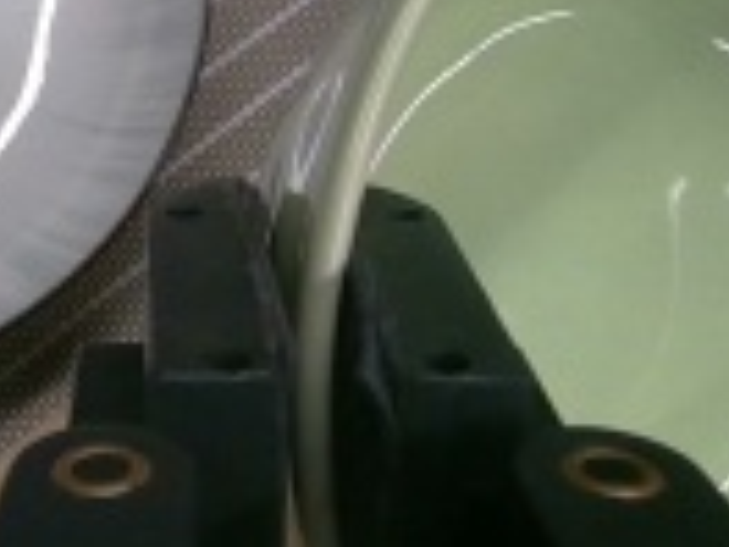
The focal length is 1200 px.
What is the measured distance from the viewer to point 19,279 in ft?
0.726

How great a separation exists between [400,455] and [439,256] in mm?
22

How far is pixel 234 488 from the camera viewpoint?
3.14 inches

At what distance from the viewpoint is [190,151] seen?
0.268m

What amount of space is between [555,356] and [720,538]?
0.123 metres

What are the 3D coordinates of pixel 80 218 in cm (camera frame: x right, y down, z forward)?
(-5.6, -1.1, 22.8)

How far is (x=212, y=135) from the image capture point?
27.0cm

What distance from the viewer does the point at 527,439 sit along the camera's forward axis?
8.0cm

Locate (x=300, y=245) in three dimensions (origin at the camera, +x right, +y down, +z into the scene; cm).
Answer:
(-0.5, -0.2, 9.5)

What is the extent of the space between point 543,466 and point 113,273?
0.191 metres

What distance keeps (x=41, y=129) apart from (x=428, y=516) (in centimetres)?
18.2

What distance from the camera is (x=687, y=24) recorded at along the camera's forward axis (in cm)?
18.7

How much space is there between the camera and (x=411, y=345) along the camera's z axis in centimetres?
8.3

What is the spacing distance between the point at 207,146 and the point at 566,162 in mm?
105

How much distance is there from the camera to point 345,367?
0.091 m

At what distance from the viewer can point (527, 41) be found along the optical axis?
0.180 m

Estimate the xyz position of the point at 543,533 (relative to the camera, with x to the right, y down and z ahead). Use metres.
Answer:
(0.010, 0.015, 0.071)
